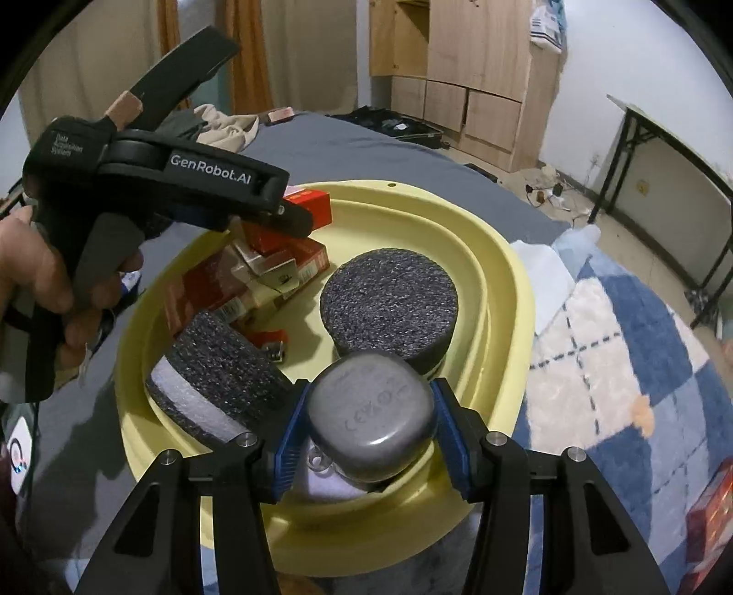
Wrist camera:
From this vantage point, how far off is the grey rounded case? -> roughly 91 mm
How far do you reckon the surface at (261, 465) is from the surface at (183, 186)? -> roughly 98 mm
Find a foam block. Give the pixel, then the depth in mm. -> (225, 380), 99 mm
